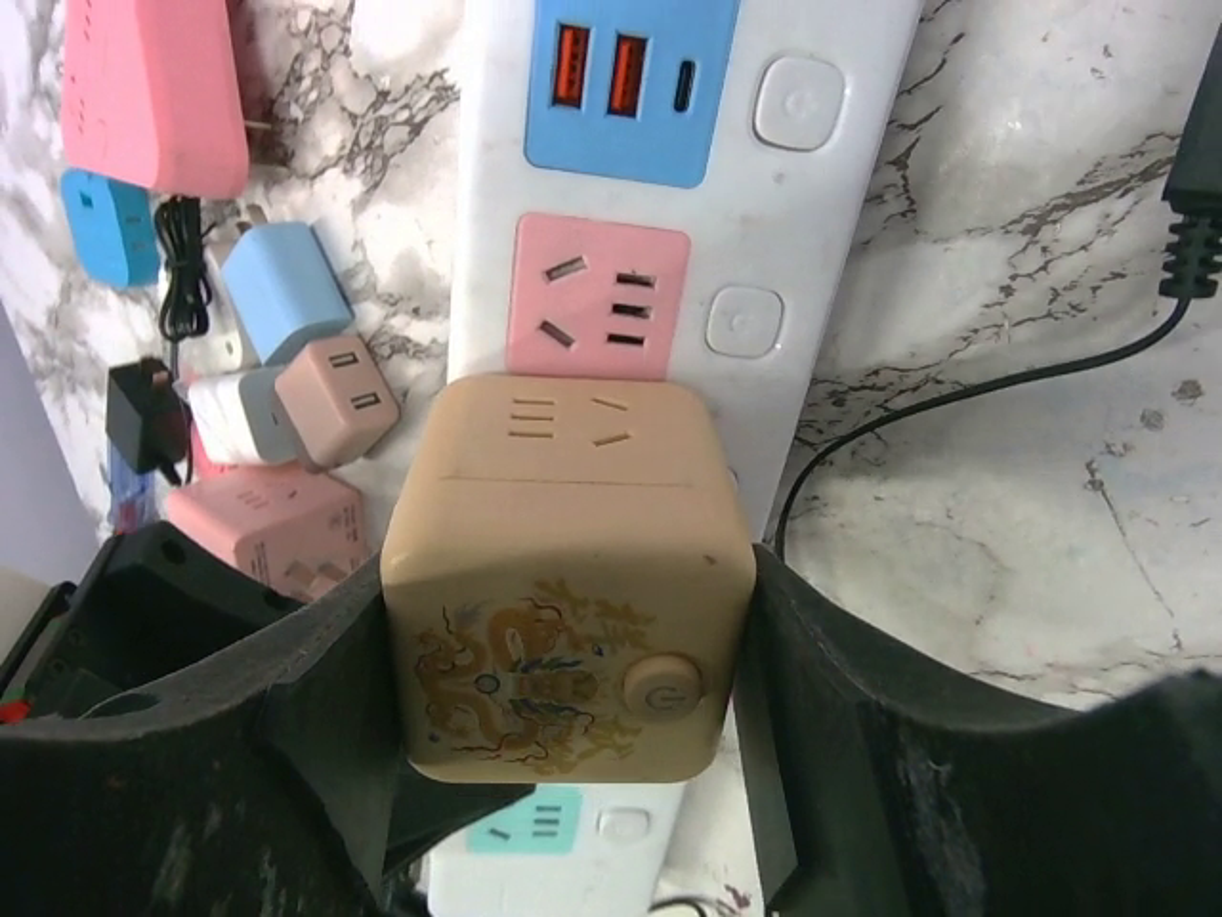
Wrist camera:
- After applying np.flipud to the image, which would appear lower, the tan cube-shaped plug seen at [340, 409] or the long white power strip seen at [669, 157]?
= the long white power strip
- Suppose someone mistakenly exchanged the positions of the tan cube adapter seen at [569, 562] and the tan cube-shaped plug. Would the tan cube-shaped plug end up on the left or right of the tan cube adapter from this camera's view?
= right
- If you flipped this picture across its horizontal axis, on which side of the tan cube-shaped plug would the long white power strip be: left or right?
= right
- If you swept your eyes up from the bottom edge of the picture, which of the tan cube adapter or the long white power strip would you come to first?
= the tan cube adapter
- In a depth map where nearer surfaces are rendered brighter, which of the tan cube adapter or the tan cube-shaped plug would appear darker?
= the tan cube-shaped plug
